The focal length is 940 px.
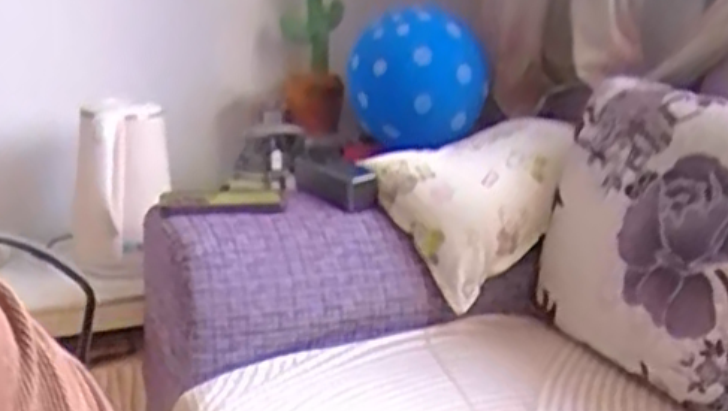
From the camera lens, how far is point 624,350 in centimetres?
112.2

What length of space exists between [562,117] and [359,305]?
38.3 cm

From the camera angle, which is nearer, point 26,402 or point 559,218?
point 26,402

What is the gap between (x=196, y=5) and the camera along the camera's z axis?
1561 millimetres

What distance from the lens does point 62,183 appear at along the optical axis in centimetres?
152.2

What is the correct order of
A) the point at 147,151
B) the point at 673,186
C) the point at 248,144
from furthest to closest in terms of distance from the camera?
the point at 248,144 > the point at 147,151 > the point at 673,186

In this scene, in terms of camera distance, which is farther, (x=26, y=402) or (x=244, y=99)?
(x=244, y=99)

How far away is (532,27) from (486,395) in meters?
0.60

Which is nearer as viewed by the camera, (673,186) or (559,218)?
(673,186)

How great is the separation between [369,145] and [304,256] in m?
0.34

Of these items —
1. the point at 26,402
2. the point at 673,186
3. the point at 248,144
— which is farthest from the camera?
the point at 248,144

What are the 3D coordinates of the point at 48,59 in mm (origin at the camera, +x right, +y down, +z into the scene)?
(-510, -237, 1538)

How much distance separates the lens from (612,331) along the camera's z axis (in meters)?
1.15

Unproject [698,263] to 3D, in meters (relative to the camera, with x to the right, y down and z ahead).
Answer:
(0.377, 0.066, 1.052)

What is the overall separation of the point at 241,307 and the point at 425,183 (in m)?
0.28

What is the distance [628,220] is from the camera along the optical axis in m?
1.11

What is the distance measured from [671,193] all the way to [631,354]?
0.20m

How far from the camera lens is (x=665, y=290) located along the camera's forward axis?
42.15 inches

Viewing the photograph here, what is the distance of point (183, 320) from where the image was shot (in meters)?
1.13

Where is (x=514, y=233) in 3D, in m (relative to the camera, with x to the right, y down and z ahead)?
(0.192, 0.036, 1.195)

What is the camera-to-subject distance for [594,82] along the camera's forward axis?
1.23 metres

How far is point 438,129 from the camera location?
4.519ft

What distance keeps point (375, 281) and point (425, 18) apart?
0.42 metres
